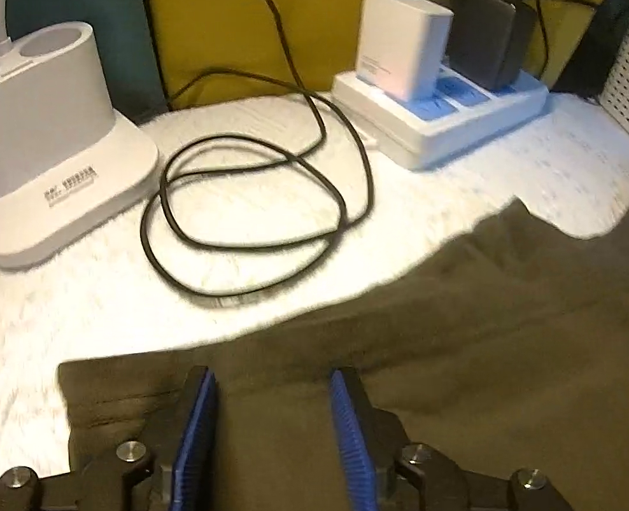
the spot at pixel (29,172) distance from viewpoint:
15 cm
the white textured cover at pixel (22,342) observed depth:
12 cm
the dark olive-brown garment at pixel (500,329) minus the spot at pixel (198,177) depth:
-5 cm
